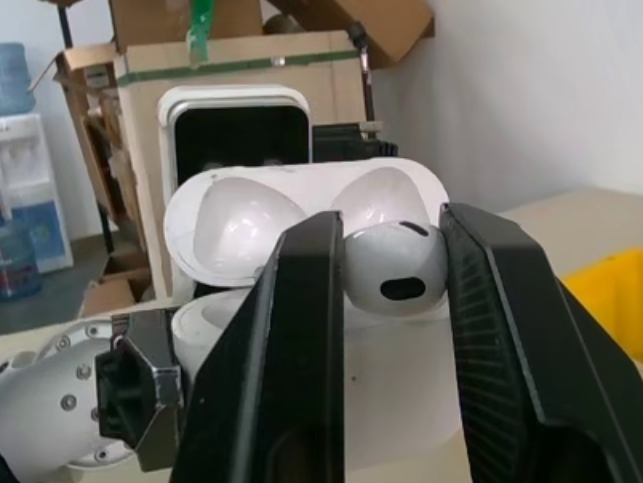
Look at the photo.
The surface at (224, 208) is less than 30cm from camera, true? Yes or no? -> yes
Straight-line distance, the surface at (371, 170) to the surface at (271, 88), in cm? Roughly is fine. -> 5
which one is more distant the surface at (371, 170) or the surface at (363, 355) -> surface at (371, 170)
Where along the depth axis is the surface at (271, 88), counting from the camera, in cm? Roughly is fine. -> 19
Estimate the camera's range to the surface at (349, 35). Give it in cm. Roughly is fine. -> 103
